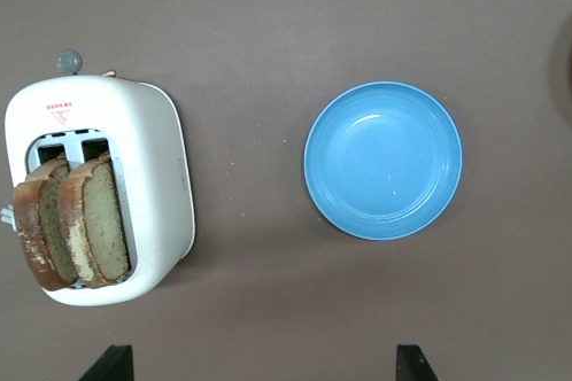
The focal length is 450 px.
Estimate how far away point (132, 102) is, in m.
0.421
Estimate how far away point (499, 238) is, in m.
0.592
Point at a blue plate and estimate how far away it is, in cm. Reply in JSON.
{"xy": [384, 146], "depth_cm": 56.6}
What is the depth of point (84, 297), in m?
0.429
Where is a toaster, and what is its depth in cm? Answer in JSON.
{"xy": [82, 117], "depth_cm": 40.6}
